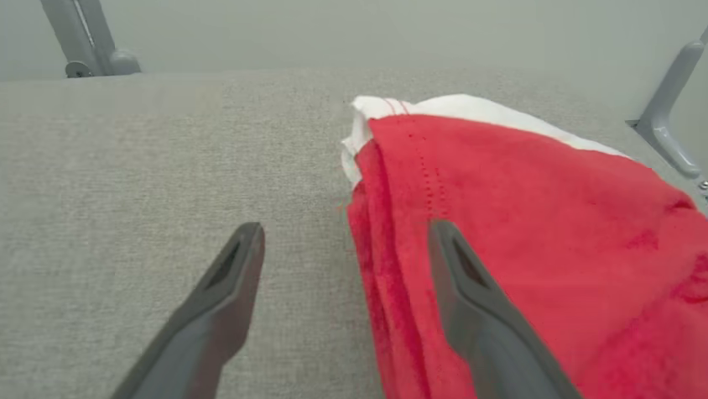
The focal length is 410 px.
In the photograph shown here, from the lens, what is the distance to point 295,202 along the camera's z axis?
0.677ft

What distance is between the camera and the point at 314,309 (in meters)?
0.166

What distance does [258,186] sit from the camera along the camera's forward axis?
0.212 m

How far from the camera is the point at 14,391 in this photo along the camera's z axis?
13.1 cm

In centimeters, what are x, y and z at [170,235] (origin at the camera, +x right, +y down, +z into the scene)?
(-8.3, 1.7, 18.4)

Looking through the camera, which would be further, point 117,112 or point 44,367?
point 117,112

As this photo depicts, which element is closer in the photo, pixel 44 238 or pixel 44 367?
pixel 44 367

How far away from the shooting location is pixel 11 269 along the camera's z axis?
16.3 cm

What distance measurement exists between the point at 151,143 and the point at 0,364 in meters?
0.132

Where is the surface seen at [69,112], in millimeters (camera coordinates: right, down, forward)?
(-181, -55, 250)

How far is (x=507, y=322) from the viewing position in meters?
0.077

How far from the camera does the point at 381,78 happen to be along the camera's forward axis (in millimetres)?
314

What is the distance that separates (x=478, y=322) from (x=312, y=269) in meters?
0.109

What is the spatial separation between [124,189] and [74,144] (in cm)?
5.7

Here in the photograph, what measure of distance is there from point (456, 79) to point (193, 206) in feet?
0.749

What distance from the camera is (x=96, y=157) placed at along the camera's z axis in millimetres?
217

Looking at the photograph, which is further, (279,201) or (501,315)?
(279,201)
